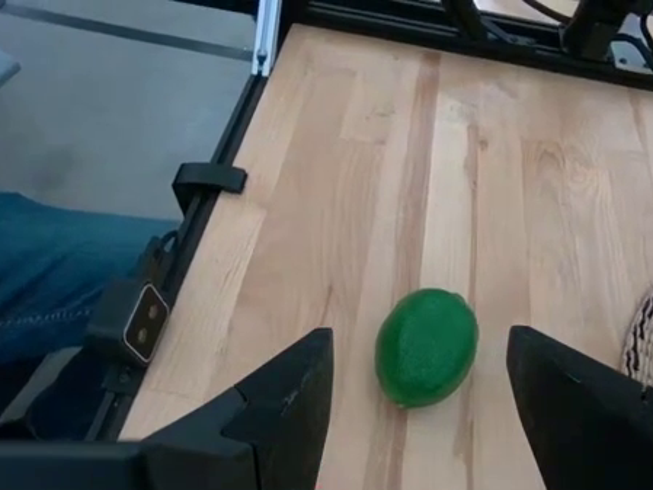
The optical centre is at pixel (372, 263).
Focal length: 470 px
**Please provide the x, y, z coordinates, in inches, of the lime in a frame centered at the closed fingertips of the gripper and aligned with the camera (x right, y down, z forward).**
(0.9, 1.4, 7.7)

